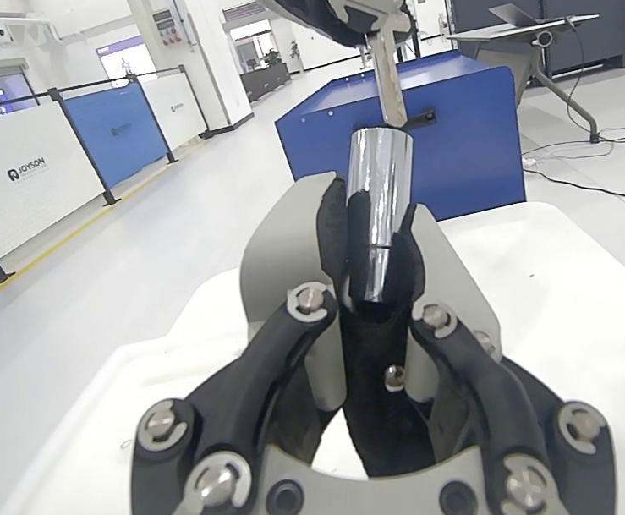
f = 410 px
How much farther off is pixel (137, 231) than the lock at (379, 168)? around 121.8 inches
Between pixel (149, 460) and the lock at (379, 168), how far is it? around 3.6 inches
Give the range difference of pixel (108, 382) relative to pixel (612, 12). around -104.8 inches
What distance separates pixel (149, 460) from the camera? around 3.0 inches
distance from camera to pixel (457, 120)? around 24.6 inches
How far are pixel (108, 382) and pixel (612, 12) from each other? around 185.5 inches
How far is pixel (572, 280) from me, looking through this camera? around 16.9 inches
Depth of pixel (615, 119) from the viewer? around 92.7 inches
